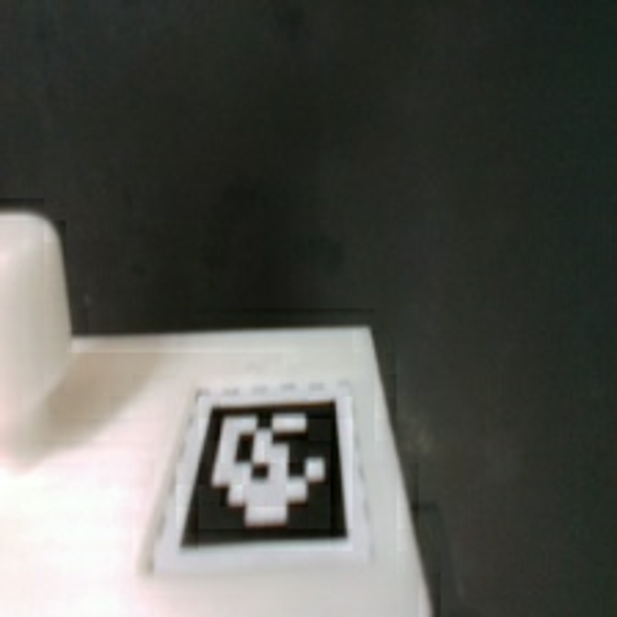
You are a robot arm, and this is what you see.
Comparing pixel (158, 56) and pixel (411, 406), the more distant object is pixel (411, 406).
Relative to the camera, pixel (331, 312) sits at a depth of 13.7 centimetres.
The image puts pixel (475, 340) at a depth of 14.0 centimetres.
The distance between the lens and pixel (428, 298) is 13.7 centimetres.
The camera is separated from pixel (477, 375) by 14.2 centimetres.
